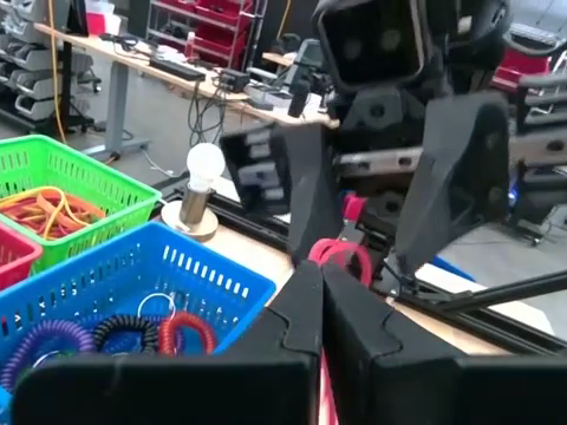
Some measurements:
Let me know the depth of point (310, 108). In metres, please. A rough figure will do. 2.03 metres
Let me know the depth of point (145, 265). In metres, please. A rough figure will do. 0.29 metres
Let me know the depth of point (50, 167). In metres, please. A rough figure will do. 0.37 metres
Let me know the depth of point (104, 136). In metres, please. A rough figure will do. 2.95 metres
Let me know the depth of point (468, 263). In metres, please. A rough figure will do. 2.85 metres
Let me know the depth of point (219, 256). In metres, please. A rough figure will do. 0.28 metres
